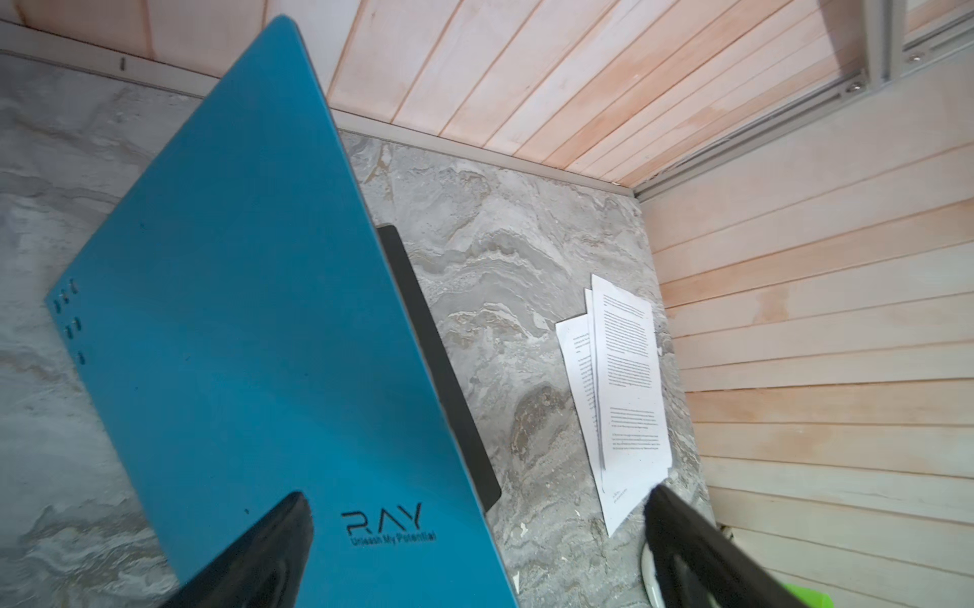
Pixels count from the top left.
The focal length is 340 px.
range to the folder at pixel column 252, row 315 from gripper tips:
11 centimetres
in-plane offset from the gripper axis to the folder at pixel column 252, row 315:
left 8 centimetres, up 3 centimetres
